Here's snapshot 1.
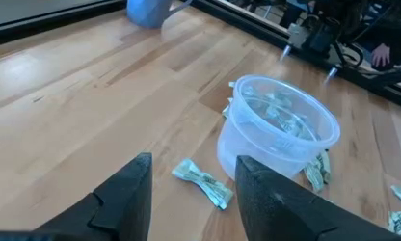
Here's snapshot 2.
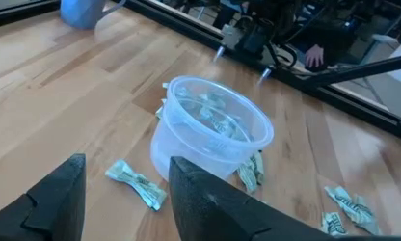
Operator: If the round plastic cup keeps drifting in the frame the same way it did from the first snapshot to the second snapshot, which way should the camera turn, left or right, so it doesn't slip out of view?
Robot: Left.
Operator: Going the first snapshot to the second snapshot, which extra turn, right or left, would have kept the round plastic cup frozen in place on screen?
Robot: Left.
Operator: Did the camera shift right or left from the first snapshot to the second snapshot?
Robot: Right.
